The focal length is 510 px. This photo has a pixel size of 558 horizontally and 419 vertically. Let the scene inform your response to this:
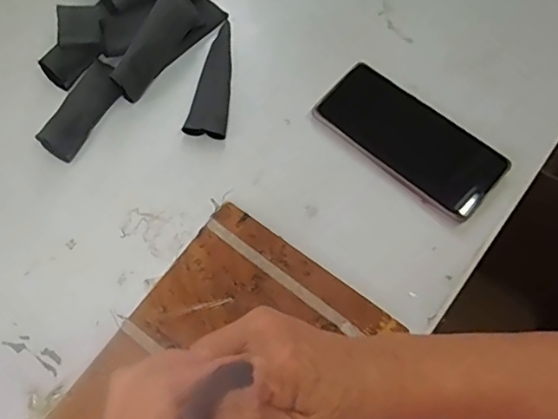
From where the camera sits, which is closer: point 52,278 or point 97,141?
point 52,278

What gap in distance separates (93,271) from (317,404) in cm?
24.2

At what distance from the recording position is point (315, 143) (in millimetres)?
482

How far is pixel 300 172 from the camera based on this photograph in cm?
46.7

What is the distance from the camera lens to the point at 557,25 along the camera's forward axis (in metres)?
0.580

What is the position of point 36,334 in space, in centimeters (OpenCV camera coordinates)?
(-19.7, 10.2, 38.8)

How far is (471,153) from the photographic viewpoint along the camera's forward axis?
19.51 inches

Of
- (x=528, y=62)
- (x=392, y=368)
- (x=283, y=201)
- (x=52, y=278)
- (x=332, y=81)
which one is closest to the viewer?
(x=392, y=368)

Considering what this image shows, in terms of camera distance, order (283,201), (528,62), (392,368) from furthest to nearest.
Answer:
(528,62)
(283,201)
(392,368)

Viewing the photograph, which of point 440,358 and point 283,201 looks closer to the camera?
point 440,358

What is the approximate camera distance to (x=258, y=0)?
54.1 centimetres

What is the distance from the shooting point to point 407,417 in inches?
11.23

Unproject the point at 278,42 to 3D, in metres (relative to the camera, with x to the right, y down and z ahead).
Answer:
(-0.003, -0.169, 0.531)

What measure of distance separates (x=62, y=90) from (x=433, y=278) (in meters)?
0.375

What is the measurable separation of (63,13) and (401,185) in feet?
1.146

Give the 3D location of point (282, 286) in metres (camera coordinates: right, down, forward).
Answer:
(0.001, 0.062, 0.420)

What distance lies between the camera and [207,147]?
1.539ft

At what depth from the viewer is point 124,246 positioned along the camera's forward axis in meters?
0.425

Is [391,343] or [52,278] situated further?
[52,278]

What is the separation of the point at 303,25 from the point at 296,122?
0.119m

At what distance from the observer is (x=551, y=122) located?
556mm

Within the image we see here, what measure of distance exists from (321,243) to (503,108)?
25.7 cm

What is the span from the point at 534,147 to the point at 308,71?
227mm
